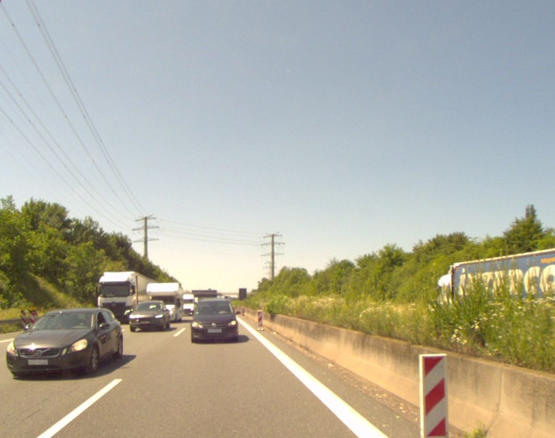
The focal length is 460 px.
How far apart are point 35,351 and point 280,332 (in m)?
12.3

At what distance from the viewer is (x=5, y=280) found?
1340 inches

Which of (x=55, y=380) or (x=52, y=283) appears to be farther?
(x=52, y=283)

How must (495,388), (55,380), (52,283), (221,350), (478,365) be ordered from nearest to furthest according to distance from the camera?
(495,388) → (478,365) → (55,380) → (221,350) → (52,283)

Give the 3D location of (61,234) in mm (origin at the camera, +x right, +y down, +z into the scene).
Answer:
(-26883, 1978, 54887)

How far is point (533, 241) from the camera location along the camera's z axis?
1716 inches

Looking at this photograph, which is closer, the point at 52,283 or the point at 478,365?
the point at 478,365

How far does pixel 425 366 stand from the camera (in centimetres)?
619

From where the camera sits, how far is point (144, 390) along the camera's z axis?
8052mm

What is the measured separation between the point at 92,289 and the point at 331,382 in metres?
54.2

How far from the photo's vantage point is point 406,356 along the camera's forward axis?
6.83 meters

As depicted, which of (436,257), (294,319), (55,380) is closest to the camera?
(55,380)

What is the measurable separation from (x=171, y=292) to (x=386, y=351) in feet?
91.7

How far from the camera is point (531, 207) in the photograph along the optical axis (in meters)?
51.4

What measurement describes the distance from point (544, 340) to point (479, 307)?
1.44 meters

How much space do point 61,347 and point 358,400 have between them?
5882 millimetres

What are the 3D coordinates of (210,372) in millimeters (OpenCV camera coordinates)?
(-1586, 3525, 10066)

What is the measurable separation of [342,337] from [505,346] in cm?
479

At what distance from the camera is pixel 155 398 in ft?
24.5

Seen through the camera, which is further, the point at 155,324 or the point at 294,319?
the point at 155,324

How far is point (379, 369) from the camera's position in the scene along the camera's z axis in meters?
7.75

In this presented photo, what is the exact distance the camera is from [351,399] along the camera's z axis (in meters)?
7.28

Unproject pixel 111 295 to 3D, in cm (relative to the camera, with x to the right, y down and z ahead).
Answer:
(-1239, 564, 3247)
